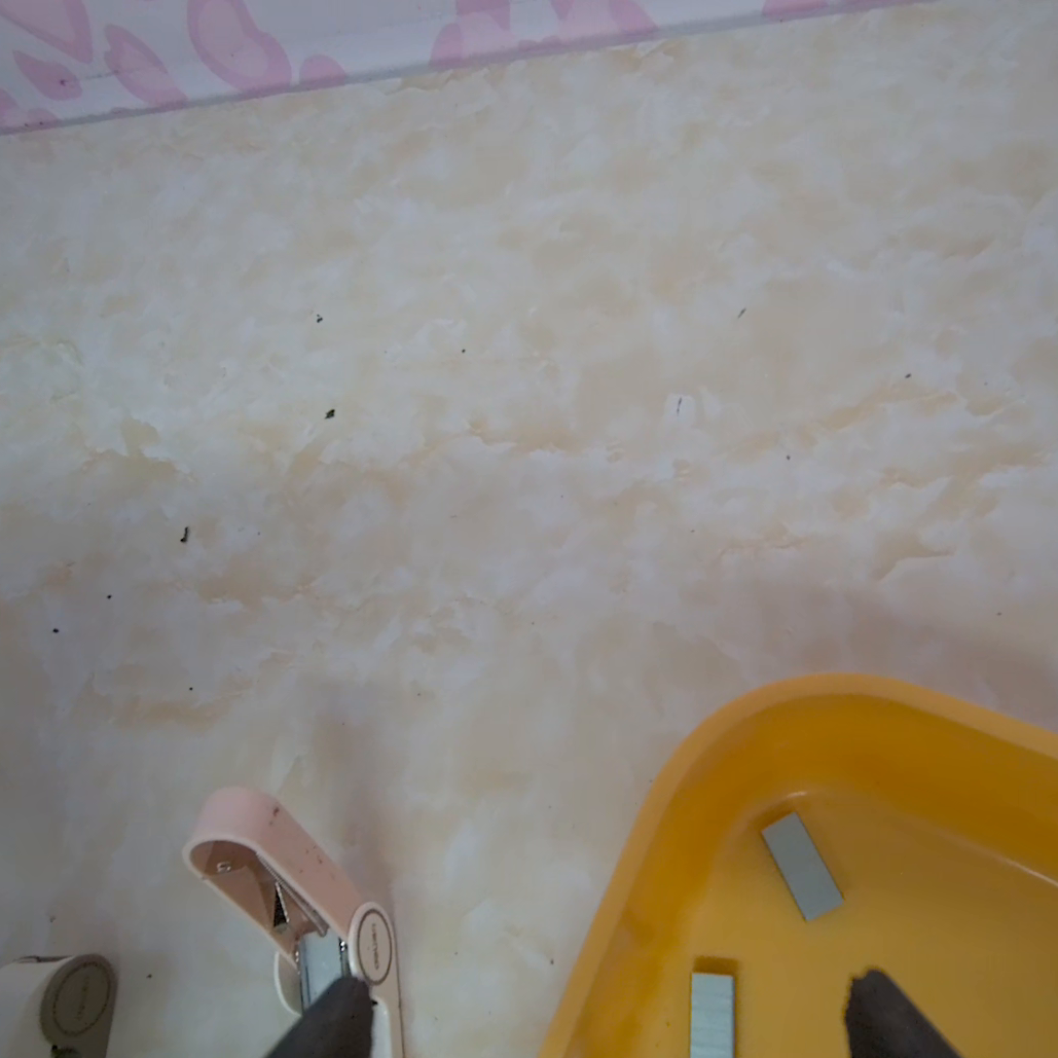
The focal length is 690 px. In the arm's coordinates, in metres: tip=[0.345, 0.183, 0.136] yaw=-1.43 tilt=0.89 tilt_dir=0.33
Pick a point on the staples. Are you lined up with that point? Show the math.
Staples: at (712, 1030)
Spot straight below the gripper: (688, 965)
Error right in the picture ≈ 0.006 m
Error up in the picture ≈ -0.015 m
Picture right, in the arm's axes = (cos(yaw), sin(yaw)) = (cos(-1.43), sin(-1.43)) = (0.140, -0.990)
Picture up, in the arm's axes = (-sin(yaw), cos(yaw)) = (0.990, 0.140)
Move = error right × picture right + error up × picture up = 0.006 × (0.140, -0.990) + (-0.015) × (0.990, 0.140) = (-0.014, -0.008) m
Target = tip + move = (0.345, 0.183) + (-0.014, -0.008) = (0.331, 0.175) m
Distance to move = √((-0.014)² + (-0.008)²) = 0.016 m
Lined up (within 0.02 m)? 0.016 < 0.02, so yes
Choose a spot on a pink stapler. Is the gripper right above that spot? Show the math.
Pink stapler: at (305, 960)
Spot straight below the gripper: (688, 965)
Error right in the picture ≈ -0.114 m
Error up in the picture ≈ 0.002 m
Picture right, in the arm's axes = (cos(yaw), sin(yaw)) = (cos(-1.43), sin(-1.43)) = (0.140, -0.990)
Picture up, in the arm's axes = (-sin(yaw), cos(yaw)) = (0.990, 0.140)
Move = error right × picture right + error up × picture up = -0.114 × (0.140, -0.990) + 0.002 × (0.990, 0.140) = (-0.014, 0.113) m
Target = tip + move = (0.345, 0.183) + (-0.014, 0.113) = (0.331, 0.296) m
Distance to move = √((-0.014)² + 0.113²) = 0.114 m
Lined up (within 0.02 m)? 0.114 ≥ 0.02, so no
